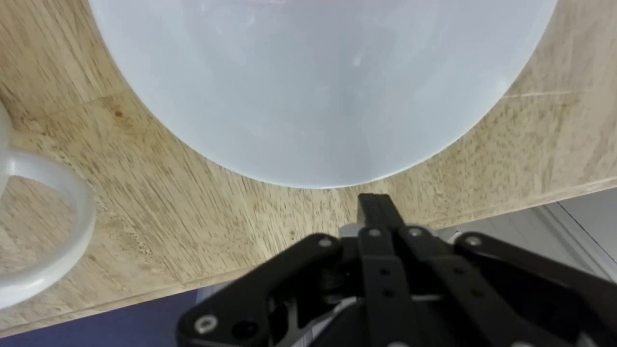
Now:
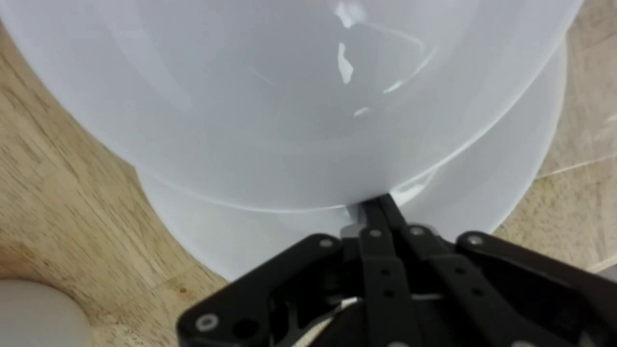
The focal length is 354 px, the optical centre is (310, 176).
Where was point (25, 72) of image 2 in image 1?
out of view
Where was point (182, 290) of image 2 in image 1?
[118, 113]
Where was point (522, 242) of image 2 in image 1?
[475, 153]
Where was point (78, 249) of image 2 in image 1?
[2, 30]
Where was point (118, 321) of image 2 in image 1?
[45, 131]
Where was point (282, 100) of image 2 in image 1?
out of view
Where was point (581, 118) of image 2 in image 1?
[570, 21]
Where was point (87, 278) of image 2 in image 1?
[12, 71]
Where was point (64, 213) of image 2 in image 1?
out of view
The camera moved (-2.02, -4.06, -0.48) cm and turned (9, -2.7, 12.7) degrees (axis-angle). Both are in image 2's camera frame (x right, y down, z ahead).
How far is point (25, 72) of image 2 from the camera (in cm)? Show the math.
Same point in image 1: out of view, so can't triangulate
Estimated depth ~ 12.5 cm
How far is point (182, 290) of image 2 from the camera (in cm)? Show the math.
Same point in image 1: (118, 113)
Lens distortion: small
Without the rotation = (118, 113) rotated by (-9, 2.7, -12.7) degrees = (137, 210)
Disparity in y = 210 - 290 = -80 px
Pixels from centre = 210 - 176 = 34 px
Depth = (focal length * move down - pixels from centre * move ahead) / disparity = (354 * (-4.06) - 34 * (-0.48)) / (-80) = (-1437.24 - (-16.32)) / (-80) = -1420.92 / (-80) = 17.8 cm
